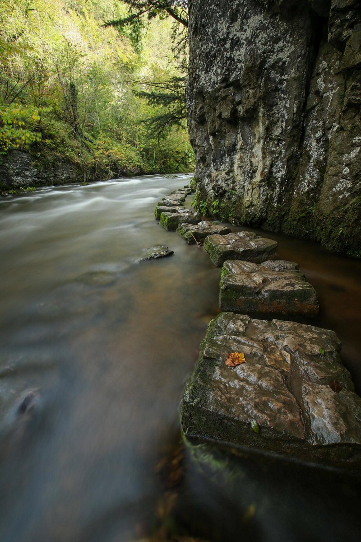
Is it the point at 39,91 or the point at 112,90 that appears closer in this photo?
the point at 39,91

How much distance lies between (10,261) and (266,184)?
15.5 ft

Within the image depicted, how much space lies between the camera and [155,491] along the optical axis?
1.23 metres

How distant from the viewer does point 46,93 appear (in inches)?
387

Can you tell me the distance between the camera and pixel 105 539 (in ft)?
3.58

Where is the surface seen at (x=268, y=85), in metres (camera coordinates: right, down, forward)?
(1.41, -2.98, 3.73)

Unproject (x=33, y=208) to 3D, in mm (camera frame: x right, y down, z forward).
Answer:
(-4766, -2028, 7520)

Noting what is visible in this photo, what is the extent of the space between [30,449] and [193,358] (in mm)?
1230

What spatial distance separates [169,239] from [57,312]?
8.56 ft

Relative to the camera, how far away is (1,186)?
8695 millimetres

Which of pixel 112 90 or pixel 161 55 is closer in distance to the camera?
pixel 112 90

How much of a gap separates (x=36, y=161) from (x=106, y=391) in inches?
443

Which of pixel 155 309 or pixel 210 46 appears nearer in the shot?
pixel 155 309

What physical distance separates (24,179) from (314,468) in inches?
466

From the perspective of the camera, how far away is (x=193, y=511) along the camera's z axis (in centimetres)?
115

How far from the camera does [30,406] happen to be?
65.4 inches

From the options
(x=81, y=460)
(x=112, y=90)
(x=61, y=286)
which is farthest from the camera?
(x=112, y=90)

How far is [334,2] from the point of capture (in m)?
2.61

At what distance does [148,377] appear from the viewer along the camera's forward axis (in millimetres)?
1842

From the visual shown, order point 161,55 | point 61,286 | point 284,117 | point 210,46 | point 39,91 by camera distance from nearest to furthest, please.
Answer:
point 61,286
point 284,117
point 210,46
point 39,91
point 161,55

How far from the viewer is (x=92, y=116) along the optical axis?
45.3ft

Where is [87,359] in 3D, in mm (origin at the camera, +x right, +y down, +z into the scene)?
(-811, 776, 2027)

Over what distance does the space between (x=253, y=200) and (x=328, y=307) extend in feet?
9.00
